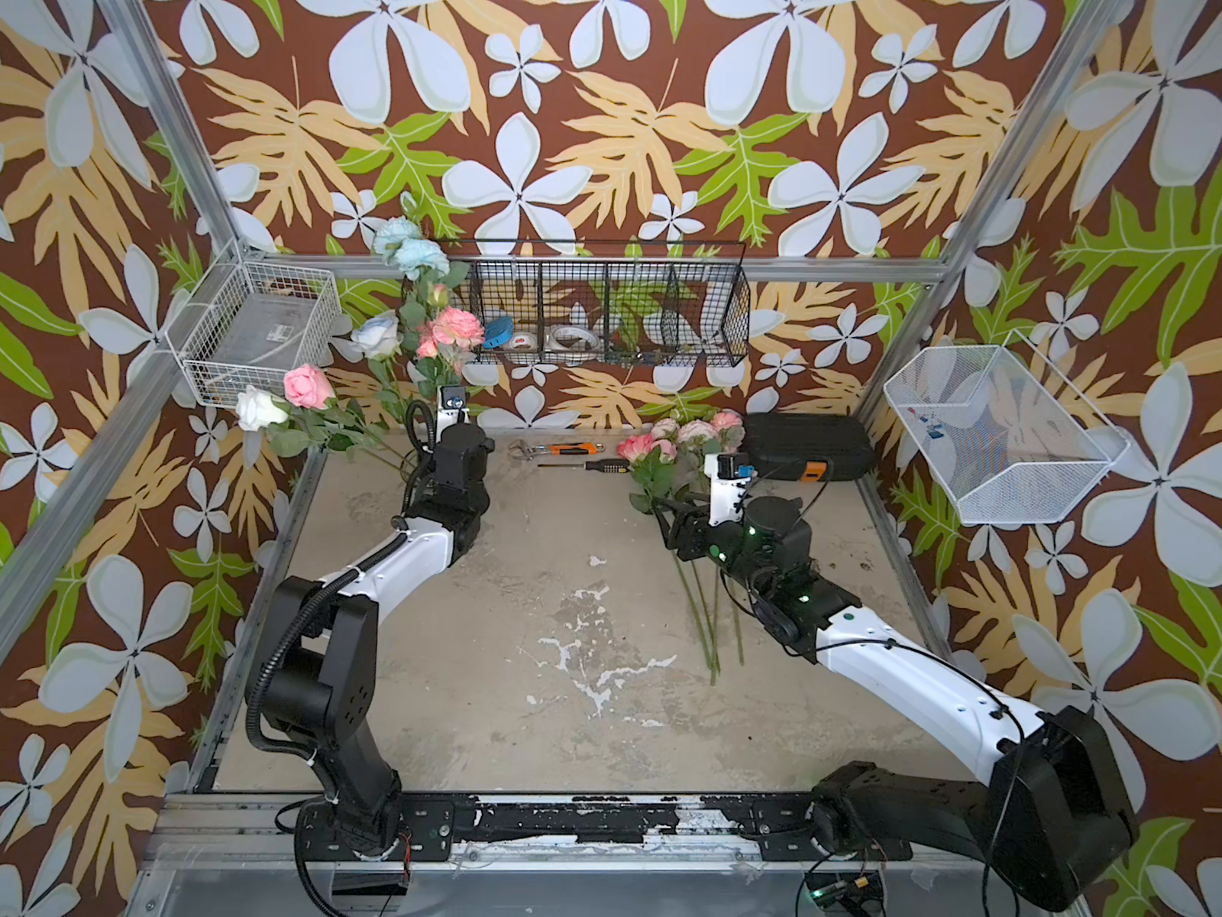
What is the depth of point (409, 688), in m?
0.89
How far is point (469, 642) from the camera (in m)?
0.93
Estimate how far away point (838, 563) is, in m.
1.03
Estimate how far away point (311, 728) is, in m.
0.48
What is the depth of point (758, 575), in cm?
61.2
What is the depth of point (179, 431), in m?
0.81
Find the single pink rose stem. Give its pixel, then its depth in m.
(665, 431), 1.180 m
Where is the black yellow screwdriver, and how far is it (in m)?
(621, 465), 1.142 m
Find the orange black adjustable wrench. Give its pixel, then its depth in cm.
(517, 447), 119.7 cm
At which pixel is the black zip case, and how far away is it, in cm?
(816, 445), 120.3 cm
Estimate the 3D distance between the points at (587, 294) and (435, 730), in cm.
75.6
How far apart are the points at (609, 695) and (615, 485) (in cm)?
42.8
